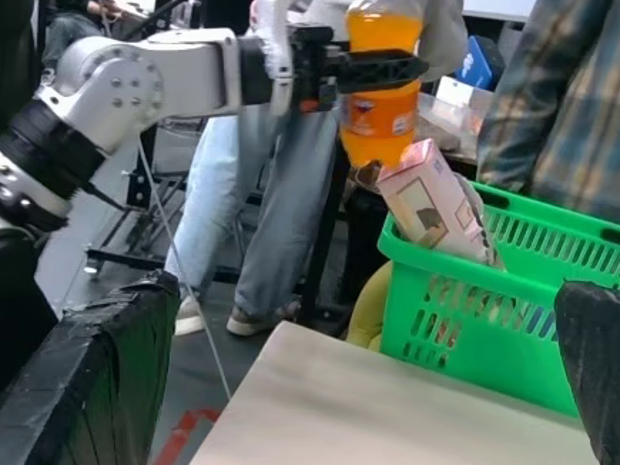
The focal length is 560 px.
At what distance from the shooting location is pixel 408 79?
43.6cm

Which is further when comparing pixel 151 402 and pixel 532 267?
pixel 532 267

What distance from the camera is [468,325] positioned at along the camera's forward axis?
0.541m

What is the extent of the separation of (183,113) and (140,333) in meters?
0.323

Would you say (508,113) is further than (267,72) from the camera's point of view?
Yes

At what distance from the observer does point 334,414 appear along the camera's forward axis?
1.552ft

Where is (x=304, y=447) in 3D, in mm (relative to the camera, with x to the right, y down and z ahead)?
(-4, 166, 431)

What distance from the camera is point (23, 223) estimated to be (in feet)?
1.125

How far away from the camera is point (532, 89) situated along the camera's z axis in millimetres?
893

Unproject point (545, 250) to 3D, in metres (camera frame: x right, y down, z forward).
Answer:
(0.306, 0.024, 0.732)

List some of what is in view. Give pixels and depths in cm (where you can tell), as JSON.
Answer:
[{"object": "orange drink bottle", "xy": [379, 114], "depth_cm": 45.6}, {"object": "green basket", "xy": [543, 284]}, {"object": "pink-and-white carton", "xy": [438, 198], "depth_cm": 51.2}]

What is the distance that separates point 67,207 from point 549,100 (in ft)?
2.554

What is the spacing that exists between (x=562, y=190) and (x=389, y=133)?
522 mm

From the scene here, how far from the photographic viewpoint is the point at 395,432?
46.6cm

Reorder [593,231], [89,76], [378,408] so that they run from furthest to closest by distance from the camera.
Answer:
[593,231]
[378,408]
[89,76]

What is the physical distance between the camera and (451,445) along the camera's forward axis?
1.518 ft

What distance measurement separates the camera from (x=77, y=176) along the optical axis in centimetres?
35.4

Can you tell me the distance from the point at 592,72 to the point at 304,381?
0.670 m
